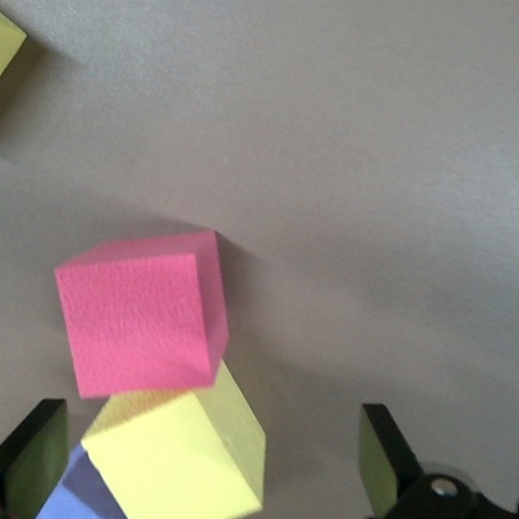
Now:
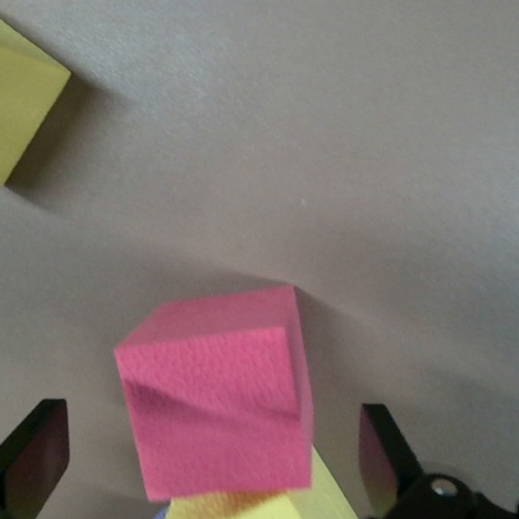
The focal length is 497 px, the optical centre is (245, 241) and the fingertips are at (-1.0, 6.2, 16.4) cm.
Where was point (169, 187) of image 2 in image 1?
[111, 141]
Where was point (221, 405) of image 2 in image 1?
[142, 317]
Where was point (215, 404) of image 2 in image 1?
[136, 316]
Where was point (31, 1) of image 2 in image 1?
out of view
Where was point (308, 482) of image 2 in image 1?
[211, 383]
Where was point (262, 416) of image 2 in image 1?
[175, 326]
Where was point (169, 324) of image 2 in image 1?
[104, 253]
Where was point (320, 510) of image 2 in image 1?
[224, 413]
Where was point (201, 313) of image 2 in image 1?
[132, 247]
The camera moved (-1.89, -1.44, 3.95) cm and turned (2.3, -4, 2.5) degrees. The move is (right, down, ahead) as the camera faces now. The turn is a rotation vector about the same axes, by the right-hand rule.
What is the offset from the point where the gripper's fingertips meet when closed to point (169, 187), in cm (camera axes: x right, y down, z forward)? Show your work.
Match in image 1: (111, 141)
Lens distortion: small
Corrected for the turn = (111, 141) rotated by (-2.3, 4, -2.5) degrees = (145, 168)
Disparity in x = 145 - 169 = -24 px
Pixels from centre = 145 - 245 = -100 px
Depth = (focal length · move right - pixels from centre · move ahead) / disparity = (497 · (-1.89) - (-100) · 3.95) / (-24) = (-939.33 - (-395)) / (-24) = -544.33 / (-24) = 22.7 cm
Right of the camera = (x - centre x) · depth / focal length = (169 - 245) · 22.7 / 497 = -3.5 cm
Down from the camera = (y - centre y) · depth / focal length = (187 - 241) · 22.7 / 497 = -2.5 cm
Offset = (right, down, depth) - fingertips = (-3.5, -2.5, 22.7) - (-1.0, 6.2, 16.4) = (-2.5, -8.7, 6.3) cm
Would the fingertips close on that exact spot? no
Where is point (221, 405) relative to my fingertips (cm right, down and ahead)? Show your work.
Match in image 1: (142, 317)
Lens distortion: small
Corrected for the turn = (142, 317) rotated by (-2.3, 4, -2.5) degrees = (181, 340)
Disparity in y = 340 - 405 = -65 px
Pixels from centre = 340 - 241 = 99 px
Depth = (focal length · move down - pixels from centre · move ahead) / disparity = (497 · (-1.44) - 99 · 3.95) / (-65) = (-715.68 - 391.05) / (-65) = -1106.73 / (-65) = 17.0 cm
Right of the camera = (x - centre x) · depth / focal length = (221 - 245) · 17.0 / 497 = -0.8 cm
Down from the camera = (y - centre y) · depth / focal length = (405 - 241) · 17.0 / 497 = 5.6 cm
Offset = (right, down, depth) - fingertips = (-0.8, 5.6, 17.0) - (-1.0, 6.2, 16.4) = (0.2, -0.6, 0.6) cm
Would the fingertips close on that exact spot? maybe
